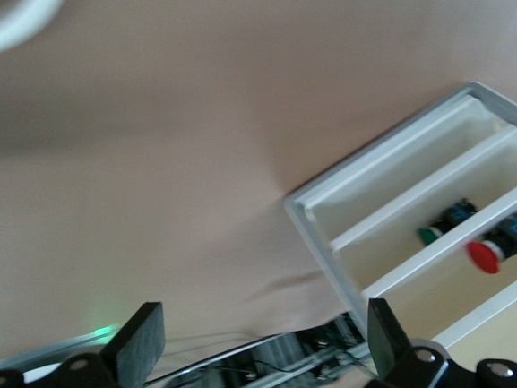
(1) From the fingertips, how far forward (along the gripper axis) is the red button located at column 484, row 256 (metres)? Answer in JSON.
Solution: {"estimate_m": 0.20}
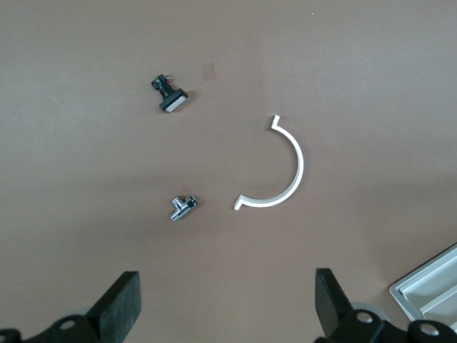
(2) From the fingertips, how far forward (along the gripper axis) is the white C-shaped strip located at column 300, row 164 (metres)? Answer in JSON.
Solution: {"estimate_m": 0.40}
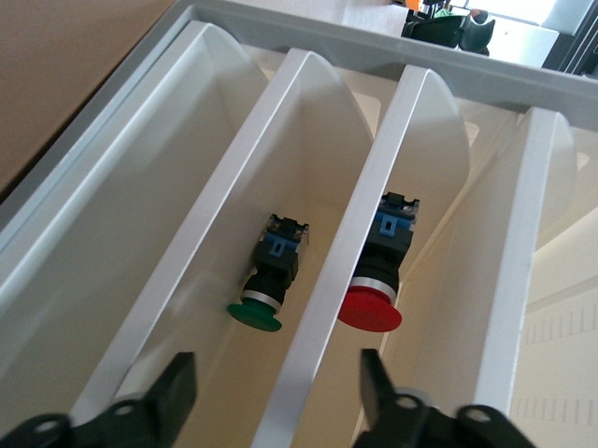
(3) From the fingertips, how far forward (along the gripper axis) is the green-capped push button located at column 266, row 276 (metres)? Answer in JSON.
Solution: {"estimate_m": 0.08}
